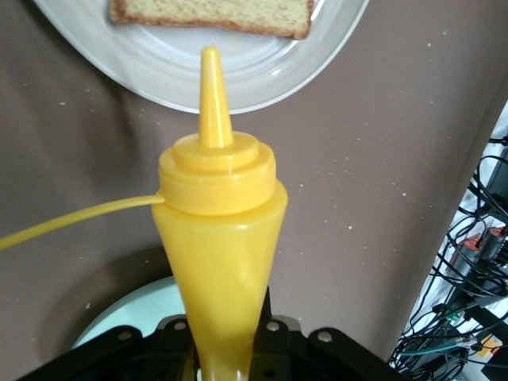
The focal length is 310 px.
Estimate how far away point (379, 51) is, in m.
0.257
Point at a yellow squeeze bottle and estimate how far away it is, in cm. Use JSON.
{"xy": [219, 217], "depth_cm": 8.7}
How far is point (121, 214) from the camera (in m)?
0.223
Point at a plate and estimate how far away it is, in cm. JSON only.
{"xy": [152, 59], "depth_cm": 17.4}
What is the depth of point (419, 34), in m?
0.268
